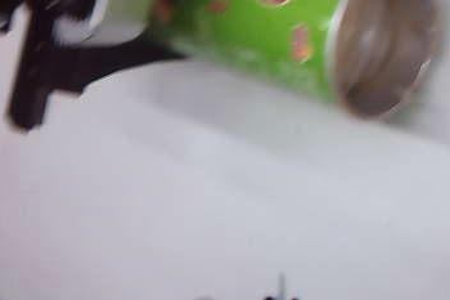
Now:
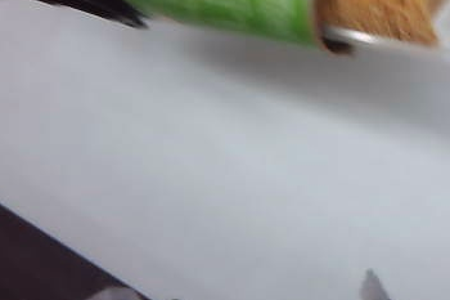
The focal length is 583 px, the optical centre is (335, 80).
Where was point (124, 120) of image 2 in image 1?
[115, 199]
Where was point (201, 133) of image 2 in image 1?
[187, 204]
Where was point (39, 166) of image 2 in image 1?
[48, 264]
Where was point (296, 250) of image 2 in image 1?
out of view
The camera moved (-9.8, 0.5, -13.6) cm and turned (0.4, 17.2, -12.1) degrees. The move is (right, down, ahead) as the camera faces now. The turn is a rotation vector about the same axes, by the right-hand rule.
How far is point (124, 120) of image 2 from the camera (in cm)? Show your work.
Same point in image 1: (115, 199)
Lens distortion: small
With the camera's turn undone = (115, 199) rotated by (-0.4, -17.2, 12.1) degrees = (-144, 147)
Parallax in x = -144 - 124 = -268 px
Pixels from centre = -144 - 335 = -479 px
Depth = (focal length * move right - pixels from centre * move ahead) / parallax = (583 * (-9.8) - (-479) * (-13.6)) / (-268) = (-5713.4 - 6514.4) / (-268) = -12227.8 / (-268) = 45.6 cm
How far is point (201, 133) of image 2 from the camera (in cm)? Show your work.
Same point in image 1: (187, 204)
Lens distortion: small
With the camera's turn undone = (187, 204) rotated by (-0.4, -17.2, 12.1) degrees = (-49, 167)
Parallax in x = -49 - 201 = -250 px
Pixels from centre = -49 - 335 = -384 px
Depth = (focal length * move right - pixels from centre * move ahead) / parallax = (583 * (-9.8) - (-384) * (-13.6)) / (-250) = (-5713.4 - 5222.4) / (-250) = -10935.8 / (-250) = 43.7 cm
